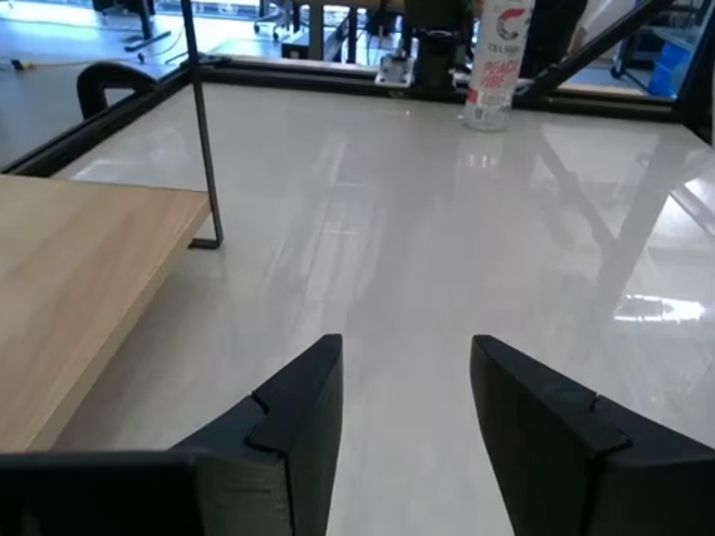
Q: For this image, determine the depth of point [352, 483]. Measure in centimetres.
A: Somewhere near 22.7 centimeters.
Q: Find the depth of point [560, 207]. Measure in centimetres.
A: It's about 47.4 centimeters away.
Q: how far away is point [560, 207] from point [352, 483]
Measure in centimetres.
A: They're about 35.8 centimeters apart.
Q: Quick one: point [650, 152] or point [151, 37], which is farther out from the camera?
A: Point [151, 37], by depth.
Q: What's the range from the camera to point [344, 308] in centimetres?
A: Estimated at 33.0 centimeters.
